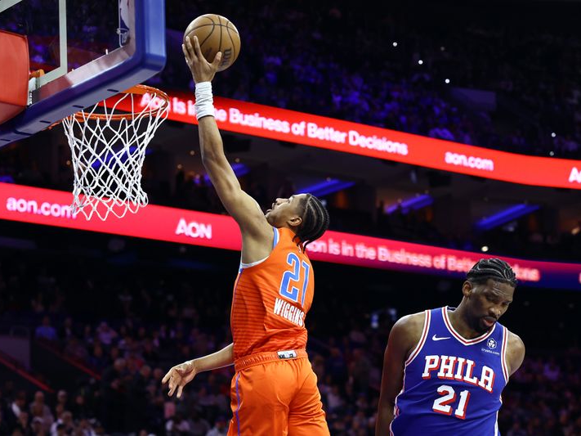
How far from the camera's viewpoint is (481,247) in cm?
4047

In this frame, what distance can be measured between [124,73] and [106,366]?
724 inches

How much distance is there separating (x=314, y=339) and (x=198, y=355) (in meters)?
7.27

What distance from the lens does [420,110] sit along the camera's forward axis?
39757 millimetres

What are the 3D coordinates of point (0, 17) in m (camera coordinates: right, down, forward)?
(-1.57, -1.08, 9.59)

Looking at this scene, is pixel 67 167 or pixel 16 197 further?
pixel 67 167

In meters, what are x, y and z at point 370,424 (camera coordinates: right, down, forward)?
(1.26, 3.24, 27.95)

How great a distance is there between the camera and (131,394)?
75.7 ft

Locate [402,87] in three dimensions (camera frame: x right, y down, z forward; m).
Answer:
(2.56, -2.97, 40.60)

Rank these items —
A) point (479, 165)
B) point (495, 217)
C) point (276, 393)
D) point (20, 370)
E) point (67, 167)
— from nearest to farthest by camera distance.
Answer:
point (276, 393) → point (20, 370) → point (67, 167) → point (479, 165) → point (495, 217)

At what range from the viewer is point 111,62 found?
27.5ft

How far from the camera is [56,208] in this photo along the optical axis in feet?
92.9

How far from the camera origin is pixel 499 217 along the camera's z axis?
167ft

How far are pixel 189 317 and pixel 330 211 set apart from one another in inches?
358

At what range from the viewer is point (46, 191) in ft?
92.8

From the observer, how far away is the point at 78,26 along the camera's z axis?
356 inches

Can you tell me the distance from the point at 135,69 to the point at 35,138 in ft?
92.0

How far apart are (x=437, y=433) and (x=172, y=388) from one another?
1301 mm

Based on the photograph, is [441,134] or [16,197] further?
[441,134]

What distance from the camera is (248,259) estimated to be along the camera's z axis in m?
7.91

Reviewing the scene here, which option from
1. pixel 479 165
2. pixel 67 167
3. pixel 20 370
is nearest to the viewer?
pixel 20 370

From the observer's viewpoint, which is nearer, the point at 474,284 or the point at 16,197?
the point at 474,284

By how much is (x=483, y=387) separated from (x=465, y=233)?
3907cm
